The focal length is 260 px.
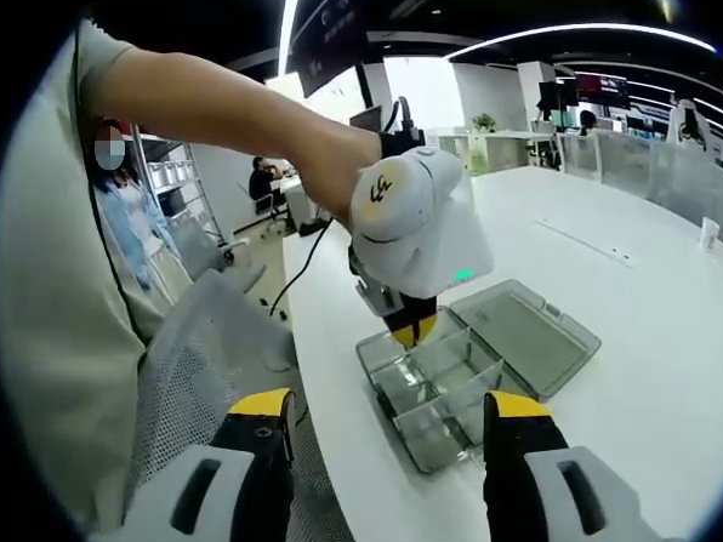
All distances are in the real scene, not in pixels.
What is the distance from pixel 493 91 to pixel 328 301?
5.756 metres

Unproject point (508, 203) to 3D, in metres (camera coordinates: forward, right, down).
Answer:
(0.638, 0.423, -0.202)

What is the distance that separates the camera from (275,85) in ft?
10.526

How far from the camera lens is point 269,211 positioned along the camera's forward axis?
12.022 feet

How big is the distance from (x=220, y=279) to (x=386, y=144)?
0.284 m

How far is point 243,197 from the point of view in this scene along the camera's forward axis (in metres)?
3.895

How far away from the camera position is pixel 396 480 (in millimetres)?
171

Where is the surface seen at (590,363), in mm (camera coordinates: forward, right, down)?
(192, 261, 104)

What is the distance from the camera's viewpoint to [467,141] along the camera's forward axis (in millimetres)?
3615

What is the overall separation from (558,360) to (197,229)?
2.313 metres

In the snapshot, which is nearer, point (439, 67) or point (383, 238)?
point (383, 238)

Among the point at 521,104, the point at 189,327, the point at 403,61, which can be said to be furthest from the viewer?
the point at 521,104

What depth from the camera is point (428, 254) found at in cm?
11.6

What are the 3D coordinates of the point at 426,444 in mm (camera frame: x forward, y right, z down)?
(195, 58, 163)

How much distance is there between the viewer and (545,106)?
8.336 feet

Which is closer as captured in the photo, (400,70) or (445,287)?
(445,287)

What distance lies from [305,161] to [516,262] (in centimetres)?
39.3

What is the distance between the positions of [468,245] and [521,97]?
6.339m

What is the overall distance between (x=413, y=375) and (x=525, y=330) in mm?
146

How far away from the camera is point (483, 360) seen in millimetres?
239

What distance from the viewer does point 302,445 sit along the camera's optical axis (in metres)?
0.233

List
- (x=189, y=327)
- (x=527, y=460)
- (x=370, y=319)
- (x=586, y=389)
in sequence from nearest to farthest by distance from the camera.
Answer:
1. (x=527, y=460)
2. (x=586, y=389)
3. (x=189, y=327)
4. (x=370, y=319)

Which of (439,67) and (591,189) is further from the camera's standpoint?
(439,67)
